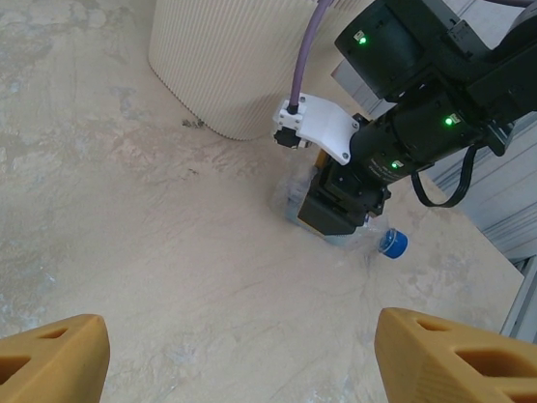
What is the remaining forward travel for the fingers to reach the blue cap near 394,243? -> 0.293 meters.
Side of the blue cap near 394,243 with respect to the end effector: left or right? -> Right.
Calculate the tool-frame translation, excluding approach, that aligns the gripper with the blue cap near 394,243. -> Right 0.179 meters, then down 0.172 meters.
